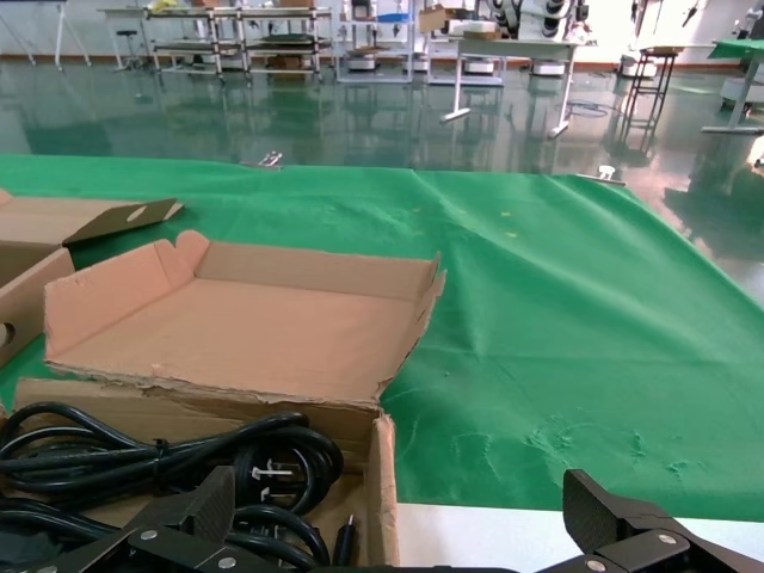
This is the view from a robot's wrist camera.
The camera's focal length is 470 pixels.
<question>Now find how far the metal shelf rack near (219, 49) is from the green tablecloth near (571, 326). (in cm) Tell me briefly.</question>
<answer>Roughly 547.9 cm.</answer>
